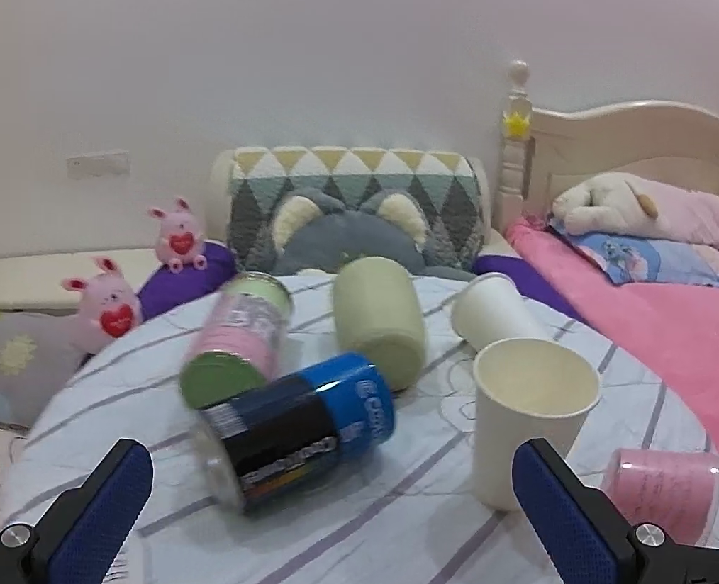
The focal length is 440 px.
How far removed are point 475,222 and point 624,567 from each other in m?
1.109

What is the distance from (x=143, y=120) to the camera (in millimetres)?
1145

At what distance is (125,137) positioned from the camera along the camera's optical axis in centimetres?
116.1

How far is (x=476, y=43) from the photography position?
3.585 feet

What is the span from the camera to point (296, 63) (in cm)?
110.9

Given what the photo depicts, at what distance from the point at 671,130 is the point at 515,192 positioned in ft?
2.265

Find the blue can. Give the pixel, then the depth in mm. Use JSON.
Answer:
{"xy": [301, 432], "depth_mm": 219}

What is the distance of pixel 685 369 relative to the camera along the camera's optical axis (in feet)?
2.020

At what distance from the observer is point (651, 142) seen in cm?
119.5

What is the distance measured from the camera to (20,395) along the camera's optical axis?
75.5cm

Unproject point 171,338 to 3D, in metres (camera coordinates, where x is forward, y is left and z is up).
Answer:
(0.385, 0.177, -0.043)

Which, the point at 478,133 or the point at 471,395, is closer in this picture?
the point at 471,395

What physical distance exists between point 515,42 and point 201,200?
107.6 cm

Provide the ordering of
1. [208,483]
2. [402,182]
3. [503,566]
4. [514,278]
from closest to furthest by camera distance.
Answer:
[503,566] < [208,483] < [514,278] < [402,182]

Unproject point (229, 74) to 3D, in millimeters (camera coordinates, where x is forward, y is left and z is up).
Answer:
(1108, 362, 633)

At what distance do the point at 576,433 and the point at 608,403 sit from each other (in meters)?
0.157

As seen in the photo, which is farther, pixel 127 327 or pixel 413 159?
pixel 413 159

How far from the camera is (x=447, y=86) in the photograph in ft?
3.776
